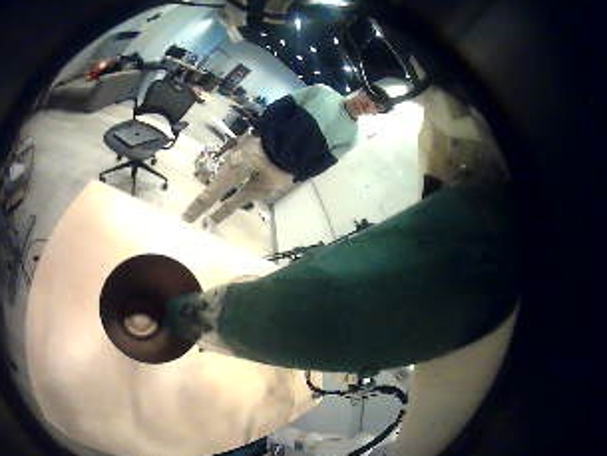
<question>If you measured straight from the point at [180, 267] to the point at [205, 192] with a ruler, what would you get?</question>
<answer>Approximately 102.1 cm.</answer>
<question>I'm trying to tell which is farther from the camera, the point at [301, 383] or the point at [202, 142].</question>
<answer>The point at [202, 142].</answer>
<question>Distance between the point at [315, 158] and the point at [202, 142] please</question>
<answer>Approximately 251.6 cm.</answer>
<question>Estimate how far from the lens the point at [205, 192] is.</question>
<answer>Approximately 92.2 cm.</answer>
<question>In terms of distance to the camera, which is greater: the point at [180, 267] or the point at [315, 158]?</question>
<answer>The point at [315, 158].</answer>
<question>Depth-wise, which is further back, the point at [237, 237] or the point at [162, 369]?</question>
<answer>The point at [237, 237].</answer>
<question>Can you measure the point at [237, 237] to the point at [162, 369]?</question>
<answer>Approximately 152.5 cm.</answer>
